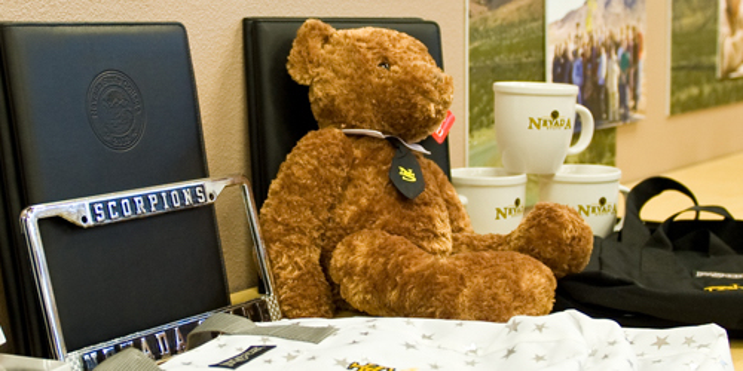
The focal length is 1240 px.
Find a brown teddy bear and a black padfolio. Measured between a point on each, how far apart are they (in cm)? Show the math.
Brown teddy bear: pixel (376, 218), depth ≈ 124.9 cm
Black padfolio: pixel (291, 97), depth ≈ 132.4 cm
Gap across the image ≈ 15.6 cm
Depth gap = 132.4 − 124.9 = 7.5 cm
Distance = √(gap across the image² + depth gap²) = √(15.6² + 7.5²) = 17.3 cm
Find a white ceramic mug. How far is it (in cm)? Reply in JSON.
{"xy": [538, 125], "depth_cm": 151.4}
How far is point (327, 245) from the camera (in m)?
1.252
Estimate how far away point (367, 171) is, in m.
1.261
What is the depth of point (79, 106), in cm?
112.8
